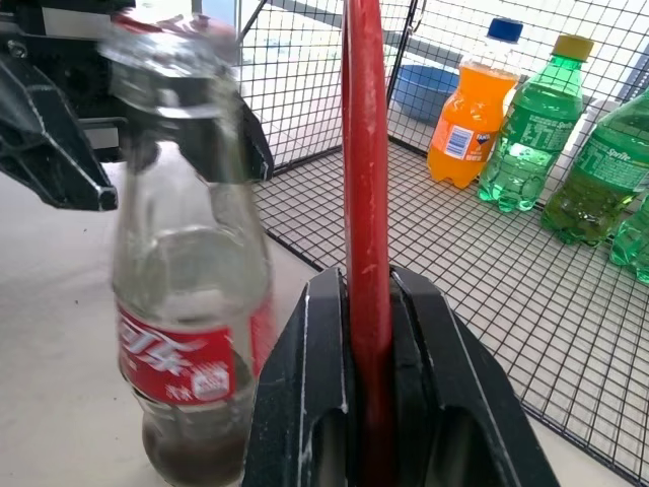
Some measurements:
Q: From this vantage point, how far off is the spot at x=377, y=350? Tell me briefly.
A: It's roughly 2.5 inches from the lens.
Q: From this vantage point, how far off is the spot at x=417, y=189? Tell me briefly.
A: It's roughly 16.5 inches from the lens.
Q: From this vantage point, how far off is the spot at x=122, y=296? Tell me briefly.
A: It's roughly 4.7 inches from the lens.
Q: From this vantage point, how far off is the spot at x=445, y=111? Tell me briefly.
A: It's roughly 15.7 inches from the lens.
Q: From this vantage point, how far off is the spot at x=466, y=221? Tell me briefly.
A: It's roughly 15.1 inches from the lens.
